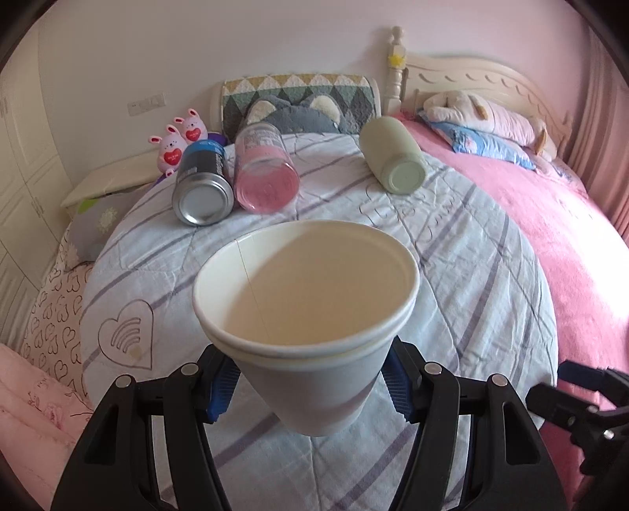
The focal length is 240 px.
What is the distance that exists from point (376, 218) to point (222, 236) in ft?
0.52

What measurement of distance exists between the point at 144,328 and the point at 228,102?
102.6 centimetres

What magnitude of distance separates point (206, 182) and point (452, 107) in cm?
119.6

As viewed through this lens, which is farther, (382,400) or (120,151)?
(120,151)

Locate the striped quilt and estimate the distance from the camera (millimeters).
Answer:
(452, 256), 207 millimeters

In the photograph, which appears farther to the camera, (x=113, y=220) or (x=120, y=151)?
(x=120, y=151)

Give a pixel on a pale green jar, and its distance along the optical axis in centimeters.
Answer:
(395, 157), 24.7 centimeters

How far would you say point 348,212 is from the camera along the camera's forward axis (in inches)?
9.93

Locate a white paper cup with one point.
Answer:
(307,315)

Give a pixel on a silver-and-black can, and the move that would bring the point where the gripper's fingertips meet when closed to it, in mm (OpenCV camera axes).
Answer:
(203, 185), offset (-101, -105, 77)

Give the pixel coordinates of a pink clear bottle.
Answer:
(265,173)

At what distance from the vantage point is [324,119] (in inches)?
32.24

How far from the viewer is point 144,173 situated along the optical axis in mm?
922

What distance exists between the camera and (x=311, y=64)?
88.9cm

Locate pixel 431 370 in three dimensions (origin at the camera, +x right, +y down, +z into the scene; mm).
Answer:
(44, 40, 72)

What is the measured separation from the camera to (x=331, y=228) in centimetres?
9.8

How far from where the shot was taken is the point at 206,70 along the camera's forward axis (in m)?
0.85

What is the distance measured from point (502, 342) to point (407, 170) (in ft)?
0.68

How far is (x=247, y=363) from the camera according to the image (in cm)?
5.8

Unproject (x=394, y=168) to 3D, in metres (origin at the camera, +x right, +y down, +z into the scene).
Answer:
(0.098, -0.103, 0.252)

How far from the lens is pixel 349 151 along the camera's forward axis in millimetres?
366

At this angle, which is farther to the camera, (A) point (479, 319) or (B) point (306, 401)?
(A) point (479, 319)
